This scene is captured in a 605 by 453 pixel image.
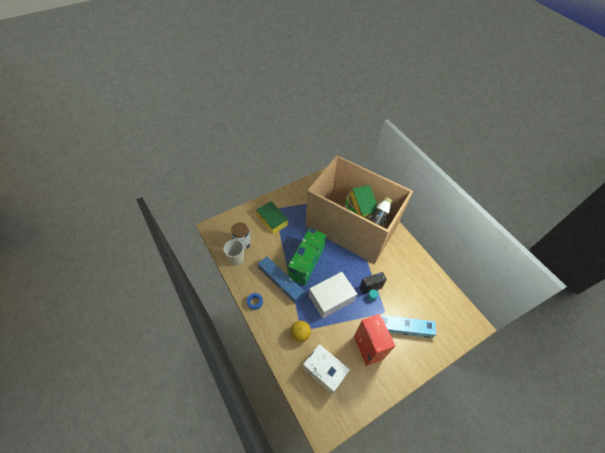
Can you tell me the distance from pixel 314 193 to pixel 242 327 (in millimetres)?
1187

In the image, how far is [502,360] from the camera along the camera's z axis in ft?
6.585

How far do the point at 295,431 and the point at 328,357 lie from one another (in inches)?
38.57

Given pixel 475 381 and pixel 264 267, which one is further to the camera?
pixel 475 381

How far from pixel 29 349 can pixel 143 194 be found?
115.5 centimetres

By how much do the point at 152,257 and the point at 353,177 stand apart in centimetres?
156.7

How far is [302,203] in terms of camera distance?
1.448m

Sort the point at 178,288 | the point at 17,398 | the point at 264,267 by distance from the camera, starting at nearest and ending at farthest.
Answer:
the point at 178,288 < the point at 264,267 < the point at 17,398

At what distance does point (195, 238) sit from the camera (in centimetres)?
239.6

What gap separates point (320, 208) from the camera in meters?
1.232

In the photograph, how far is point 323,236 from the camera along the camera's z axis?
49.11 inches

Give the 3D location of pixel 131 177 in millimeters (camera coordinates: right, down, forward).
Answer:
(-1279, -365, 2672)

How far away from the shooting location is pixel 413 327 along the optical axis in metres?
1.138

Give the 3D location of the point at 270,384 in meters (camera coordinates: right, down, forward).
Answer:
(-0.170, 0.848, 1.908)

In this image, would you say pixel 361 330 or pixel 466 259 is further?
pixel 466 259

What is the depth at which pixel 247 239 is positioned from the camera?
1271mm

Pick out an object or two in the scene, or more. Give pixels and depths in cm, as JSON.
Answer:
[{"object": "box", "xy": [373, 340], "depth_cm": 98.7}, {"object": "sponge", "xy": [363, 200], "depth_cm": 124.2}]

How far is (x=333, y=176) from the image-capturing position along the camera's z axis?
1360 millimetres
